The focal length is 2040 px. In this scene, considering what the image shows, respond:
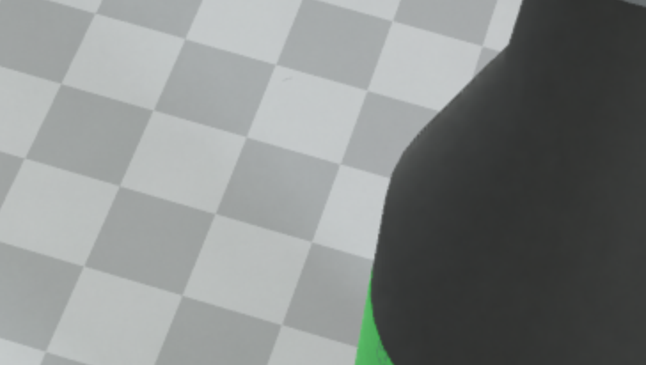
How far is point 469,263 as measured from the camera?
12.60 inches

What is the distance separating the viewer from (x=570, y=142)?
0.979 feet

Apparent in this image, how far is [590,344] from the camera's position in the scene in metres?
0.321

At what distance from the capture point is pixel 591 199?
0.998 feet

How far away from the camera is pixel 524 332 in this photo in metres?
0.321

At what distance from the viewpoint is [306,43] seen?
0.538 metres

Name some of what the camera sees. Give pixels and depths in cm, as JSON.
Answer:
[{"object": "bottle", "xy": [570, 188], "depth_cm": 30.4}]

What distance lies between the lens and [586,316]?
1.041 ft
